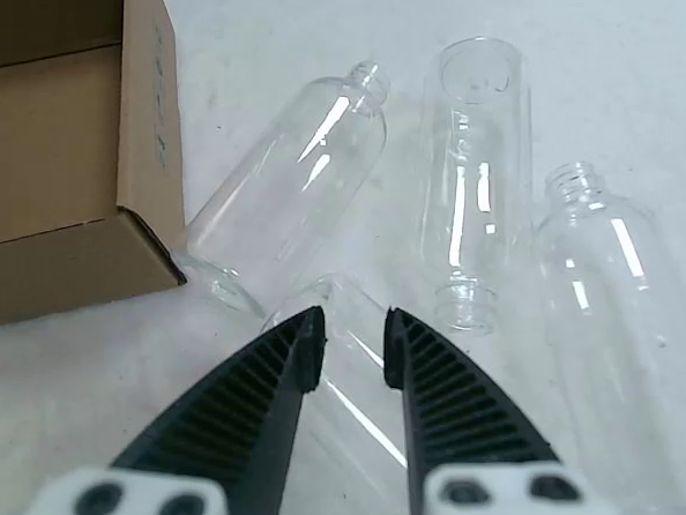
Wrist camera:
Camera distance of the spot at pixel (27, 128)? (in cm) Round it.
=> 25 cm.
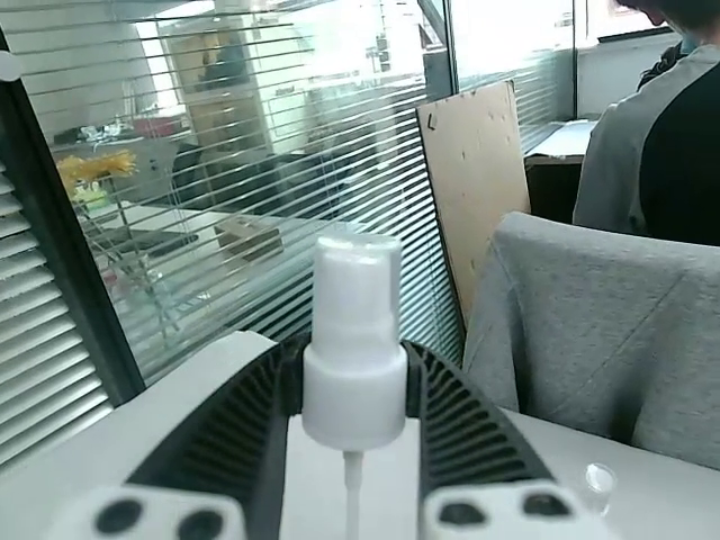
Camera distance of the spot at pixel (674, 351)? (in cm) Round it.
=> 44 cm.
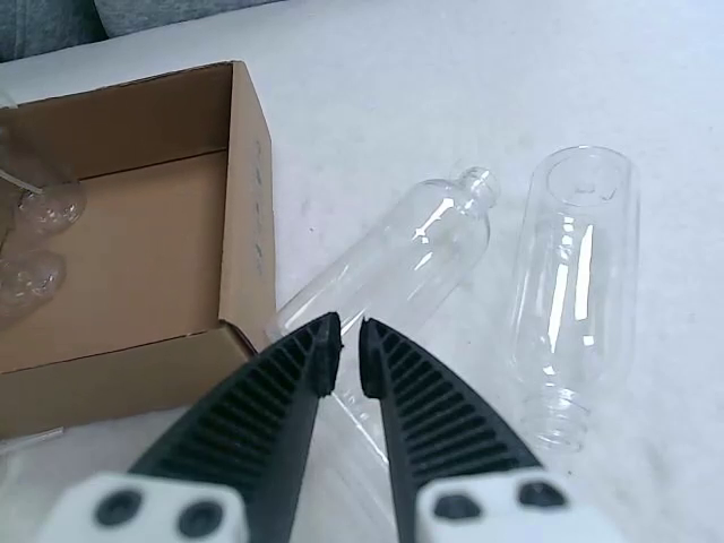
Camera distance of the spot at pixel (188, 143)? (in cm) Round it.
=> 30 cm.
